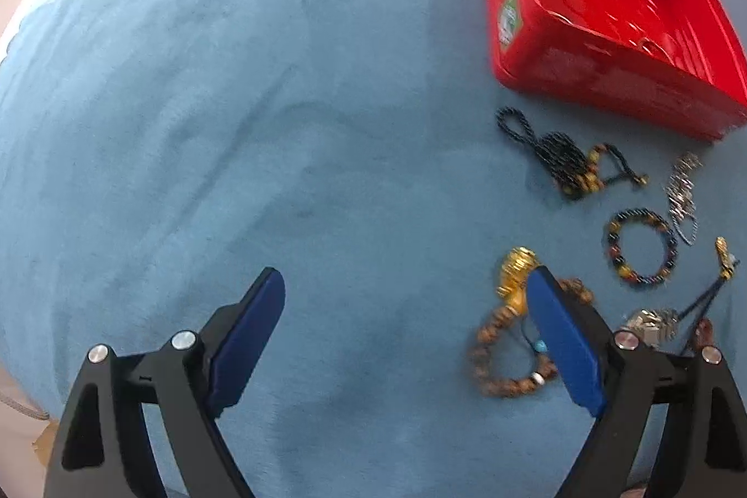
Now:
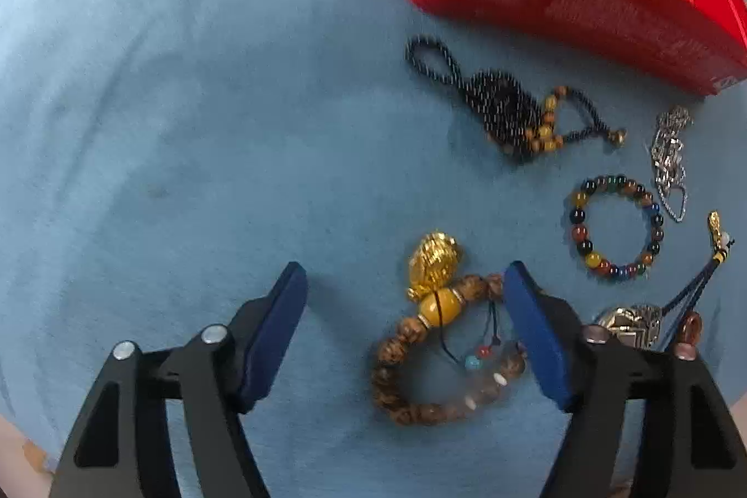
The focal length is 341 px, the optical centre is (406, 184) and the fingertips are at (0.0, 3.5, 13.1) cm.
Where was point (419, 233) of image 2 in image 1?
[507, 248]
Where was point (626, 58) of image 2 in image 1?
[649, 117]
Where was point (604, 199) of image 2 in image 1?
[632, 225]
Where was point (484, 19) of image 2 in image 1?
[548, 93]
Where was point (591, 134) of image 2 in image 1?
[622, 178]
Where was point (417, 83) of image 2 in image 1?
[504, 140]
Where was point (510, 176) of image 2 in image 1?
[566, 209]
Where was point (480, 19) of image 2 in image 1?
[545, 92]
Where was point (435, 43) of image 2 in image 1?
[516, 112]
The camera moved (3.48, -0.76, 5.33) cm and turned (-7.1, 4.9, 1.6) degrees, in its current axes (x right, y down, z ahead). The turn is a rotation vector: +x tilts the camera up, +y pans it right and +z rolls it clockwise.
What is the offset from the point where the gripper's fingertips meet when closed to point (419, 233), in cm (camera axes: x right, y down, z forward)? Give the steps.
Match in image 1: (507, 248)
Lens distortion: too large to triangulate
Depth ≈ 12.9 cm
Right of the camera = (x - centre x) × depth / focal length = (419 - 406) × 12.9 / 341 = 0.5 cm
Down from the camera = (y - centre y) × depth / focal length = (233 - 184) × 12.9 / 341 = 1.9 cm
Offset = (right, down, depth) - fingertips = (0.5, 1.9, 12.9) - (0.0, 3.5, 13.1) = (0.5, -1.6, -0.2) cm
Between the fingers? maybe
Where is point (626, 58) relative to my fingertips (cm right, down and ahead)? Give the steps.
Match in image 1: (649, 117)
Lens distortion: too large to triangulate
Depth ≈ 15.5 cm
Right of the camera ≈ 12.6 cm
Down from the camera ≈ -7.2 cm
Offset = (right, down, depth) - fingertips = (12.6, -7.2, 15.5) - (0.0, 3.5, 13.1) = (12.6, -10.7, 2.4) cm
Between the fingers? no
